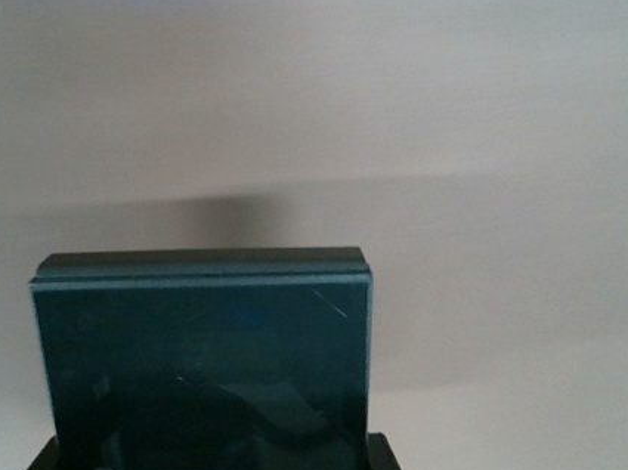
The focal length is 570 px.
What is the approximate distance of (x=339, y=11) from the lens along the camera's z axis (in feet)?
0.50

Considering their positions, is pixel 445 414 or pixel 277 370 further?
pixel 445 414

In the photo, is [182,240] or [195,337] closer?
[195,337]

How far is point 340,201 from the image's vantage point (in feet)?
0.58

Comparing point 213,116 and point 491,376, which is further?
point 491,376

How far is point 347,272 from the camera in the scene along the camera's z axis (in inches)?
4.38

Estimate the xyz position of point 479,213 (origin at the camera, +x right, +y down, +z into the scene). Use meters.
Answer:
(0.052, -0.007, 0.186)

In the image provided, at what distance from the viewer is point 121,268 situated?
11.0 cm

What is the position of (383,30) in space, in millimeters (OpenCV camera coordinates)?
(18, -55, 156)

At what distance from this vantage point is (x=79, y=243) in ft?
0.56

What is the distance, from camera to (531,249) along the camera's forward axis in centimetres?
19.5

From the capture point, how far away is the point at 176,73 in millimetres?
152

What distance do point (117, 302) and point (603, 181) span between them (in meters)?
0.15

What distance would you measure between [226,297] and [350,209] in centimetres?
7.7

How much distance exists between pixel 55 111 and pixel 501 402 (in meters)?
0.19

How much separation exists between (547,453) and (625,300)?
0.248 ft

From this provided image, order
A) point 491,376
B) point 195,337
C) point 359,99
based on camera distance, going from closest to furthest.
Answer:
point 195,337 → point 359,99 → point 491,376

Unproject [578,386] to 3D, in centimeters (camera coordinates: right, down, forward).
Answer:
(10.0, 5.8, 22.7)

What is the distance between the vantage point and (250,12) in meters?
0.15

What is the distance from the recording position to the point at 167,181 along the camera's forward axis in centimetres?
16.6

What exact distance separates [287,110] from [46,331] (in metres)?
0.09

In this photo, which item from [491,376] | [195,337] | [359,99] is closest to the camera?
[195,337]

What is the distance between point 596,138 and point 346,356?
0.11 m
